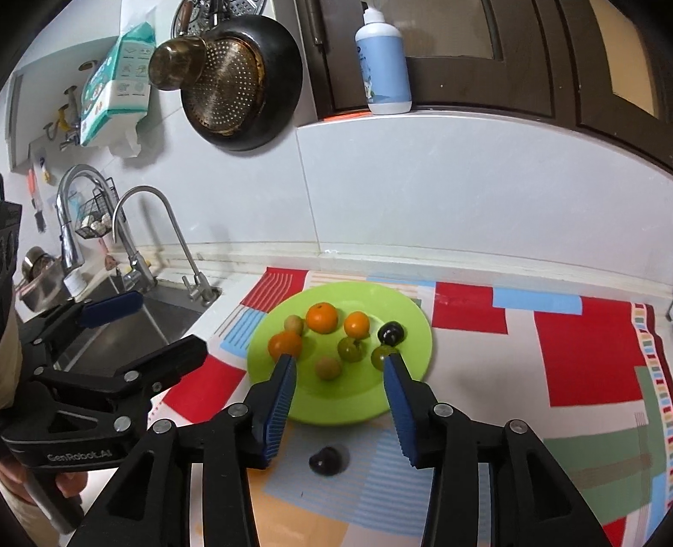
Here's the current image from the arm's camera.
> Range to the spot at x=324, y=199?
0.371 meters.
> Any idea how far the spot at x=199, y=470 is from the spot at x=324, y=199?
I'd say 0.377 meters.
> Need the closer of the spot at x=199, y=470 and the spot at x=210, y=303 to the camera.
That would be the spot at x=199, y=470.
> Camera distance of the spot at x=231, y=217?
0.455 meters.
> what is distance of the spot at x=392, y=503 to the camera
Estimated at 0.149 meters.
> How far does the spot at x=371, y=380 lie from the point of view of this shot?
It's about 0.254 meters away.
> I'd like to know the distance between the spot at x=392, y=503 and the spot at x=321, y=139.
My estimate is 0.407 meters.
